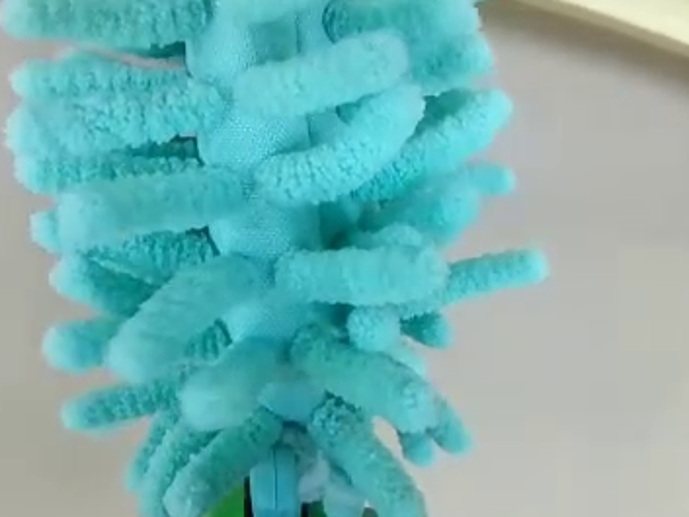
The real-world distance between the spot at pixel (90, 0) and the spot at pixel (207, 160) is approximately 1.1 in.
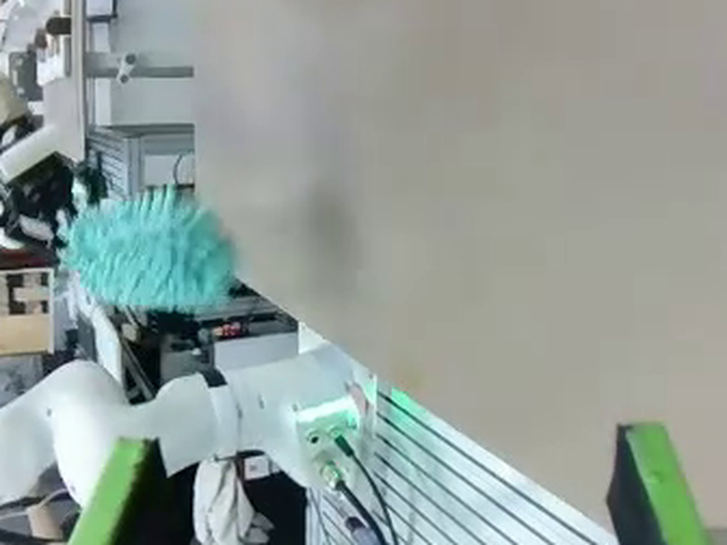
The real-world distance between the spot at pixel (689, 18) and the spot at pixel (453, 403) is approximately 13.2 in.
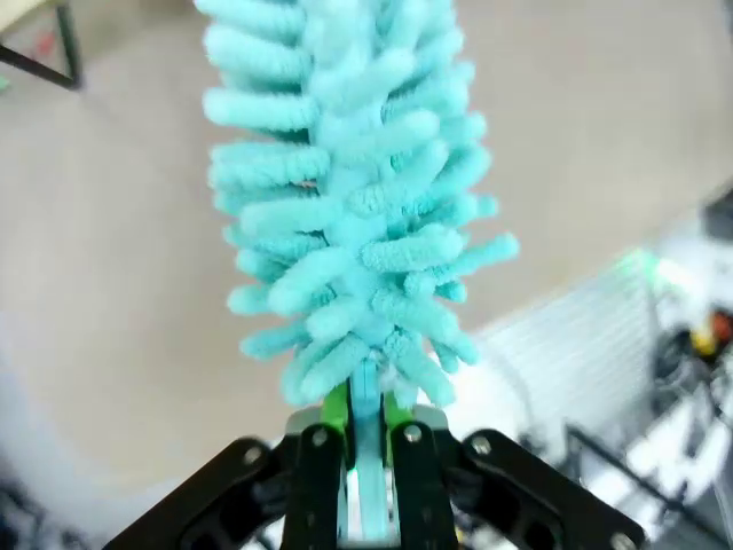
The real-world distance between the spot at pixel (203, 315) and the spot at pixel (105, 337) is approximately 4.1 in.
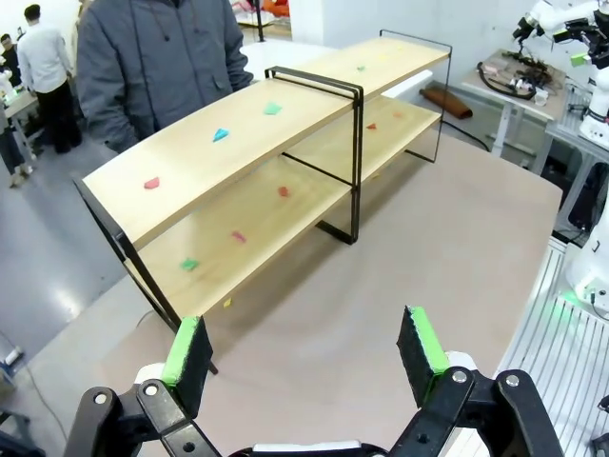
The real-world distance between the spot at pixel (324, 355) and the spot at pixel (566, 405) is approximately 23.6 in.
